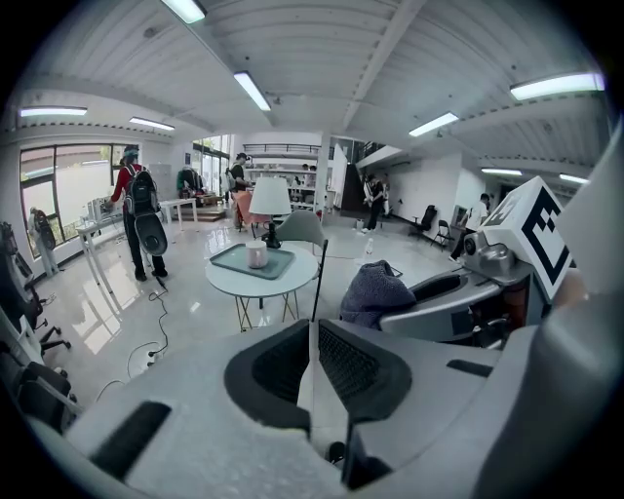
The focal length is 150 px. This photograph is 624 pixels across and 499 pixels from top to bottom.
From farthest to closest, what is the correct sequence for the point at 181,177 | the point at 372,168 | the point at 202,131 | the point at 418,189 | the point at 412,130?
1. the point at 372,168
2. the point at 418,189
3. the point at 181,177
4. the point at 202,131
5. the point at 412,130

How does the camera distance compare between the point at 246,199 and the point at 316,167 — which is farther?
the point at 316,167

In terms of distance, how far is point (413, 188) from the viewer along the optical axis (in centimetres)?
430.4

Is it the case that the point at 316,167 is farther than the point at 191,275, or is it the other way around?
the point at 316,167

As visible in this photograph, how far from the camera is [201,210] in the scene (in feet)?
12.223

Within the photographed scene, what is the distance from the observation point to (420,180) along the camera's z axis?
13.064ft

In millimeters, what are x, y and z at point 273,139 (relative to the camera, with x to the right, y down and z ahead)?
(-1183, -3379, 3895)

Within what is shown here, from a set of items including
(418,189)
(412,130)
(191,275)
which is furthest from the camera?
(418,189)

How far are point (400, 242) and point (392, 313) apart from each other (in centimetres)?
409.2

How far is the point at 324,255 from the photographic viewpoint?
41.03 inches

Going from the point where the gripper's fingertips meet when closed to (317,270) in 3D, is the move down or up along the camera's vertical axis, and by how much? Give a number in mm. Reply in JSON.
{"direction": "down", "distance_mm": 38}

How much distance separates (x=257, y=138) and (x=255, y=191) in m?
4.798

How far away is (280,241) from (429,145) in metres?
4.728

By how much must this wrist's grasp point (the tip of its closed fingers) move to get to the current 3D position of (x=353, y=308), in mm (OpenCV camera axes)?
(32, 5, 25)

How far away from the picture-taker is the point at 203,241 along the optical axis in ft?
7.843

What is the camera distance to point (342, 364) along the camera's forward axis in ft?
0.242

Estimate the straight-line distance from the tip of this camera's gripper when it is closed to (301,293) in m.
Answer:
1.425

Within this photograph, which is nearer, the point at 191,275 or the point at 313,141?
the point at 191,275

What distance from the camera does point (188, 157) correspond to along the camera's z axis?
355.2cm

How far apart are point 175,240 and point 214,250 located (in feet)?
3.837

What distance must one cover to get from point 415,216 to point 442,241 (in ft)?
4.265

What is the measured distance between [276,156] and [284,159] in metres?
0.223

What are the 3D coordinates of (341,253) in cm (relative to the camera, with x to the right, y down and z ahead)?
(51.5, 9.0, 250.1)

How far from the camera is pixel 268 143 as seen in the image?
153.18 inches

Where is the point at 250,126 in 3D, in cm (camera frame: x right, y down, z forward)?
(-169.4, -337.9, 319.8)

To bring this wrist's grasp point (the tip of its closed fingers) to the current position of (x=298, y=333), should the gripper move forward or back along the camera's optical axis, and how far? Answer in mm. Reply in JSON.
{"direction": "back", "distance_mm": 23}

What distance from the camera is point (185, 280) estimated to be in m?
1.387
